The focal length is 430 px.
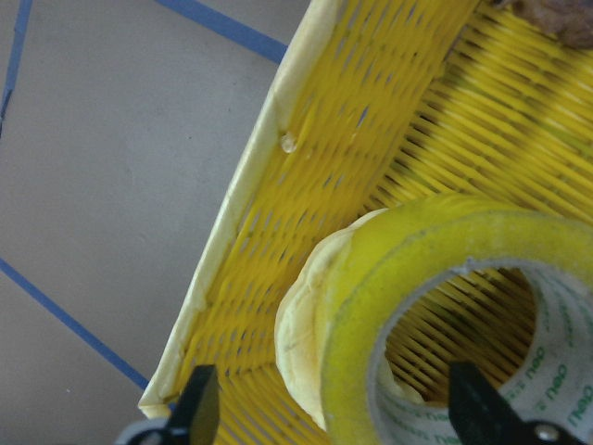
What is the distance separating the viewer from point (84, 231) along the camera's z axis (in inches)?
11.76

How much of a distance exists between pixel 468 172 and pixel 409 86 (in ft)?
0.147

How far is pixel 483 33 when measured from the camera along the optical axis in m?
0.174

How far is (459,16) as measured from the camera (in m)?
0.169

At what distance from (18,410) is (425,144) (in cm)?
40.0

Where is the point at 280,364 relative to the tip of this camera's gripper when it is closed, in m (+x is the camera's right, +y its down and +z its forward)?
(-0.020, 0.002, 0.023)

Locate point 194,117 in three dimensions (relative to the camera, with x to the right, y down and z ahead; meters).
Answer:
(-0.059, -0.061, 0.247)

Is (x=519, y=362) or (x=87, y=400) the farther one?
(x=87, y=400)

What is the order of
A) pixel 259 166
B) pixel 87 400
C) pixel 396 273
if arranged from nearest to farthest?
pixel 396 273 → pixel 259 166 → pixel 87 400

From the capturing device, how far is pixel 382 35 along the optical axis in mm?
154

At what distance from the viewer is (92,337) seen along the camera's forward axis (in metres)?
0.316

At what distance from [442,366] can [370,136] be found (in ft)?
0.374

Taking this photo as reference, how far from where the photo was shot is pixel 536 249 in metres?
0.127

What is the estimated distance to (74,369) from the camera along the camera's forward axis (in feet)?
1.085

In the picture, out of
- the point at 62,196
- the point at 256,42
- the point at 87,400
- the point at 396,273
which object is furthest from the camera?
the point at 87,400

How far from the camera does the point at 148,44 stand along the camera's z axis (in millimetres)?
250

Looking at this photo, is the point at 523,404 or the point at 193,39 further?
the point at 193,39

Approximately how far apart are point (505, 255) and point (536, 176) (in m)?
0.070

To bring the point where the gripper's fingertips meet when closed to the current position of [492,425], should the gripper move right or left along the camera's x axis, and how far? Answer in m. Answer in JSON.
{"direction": "right", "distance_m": 0.036}

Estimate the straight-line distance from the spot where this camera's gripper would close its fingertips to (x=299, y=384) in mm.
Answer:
26

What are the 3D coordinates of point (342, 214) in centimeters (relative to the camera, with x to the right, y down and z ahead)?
(2.1, -0.4, 19.9)

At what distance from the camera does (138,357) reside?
0.301 meters

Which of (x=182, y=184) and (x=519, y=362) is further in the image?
(x=182, y=184)

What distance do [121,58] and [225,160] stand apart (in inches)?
3.66

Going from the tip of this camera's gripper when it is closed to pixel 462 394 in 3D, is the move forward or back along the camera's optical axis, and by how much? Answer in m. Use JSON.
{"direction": "back", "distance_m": 0.039}

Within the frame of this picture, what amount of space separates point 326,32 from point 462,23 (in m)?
0.067

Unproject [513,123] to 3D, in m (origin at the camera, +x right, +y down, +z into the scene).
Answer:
(0.089, -0.041, 0.176)
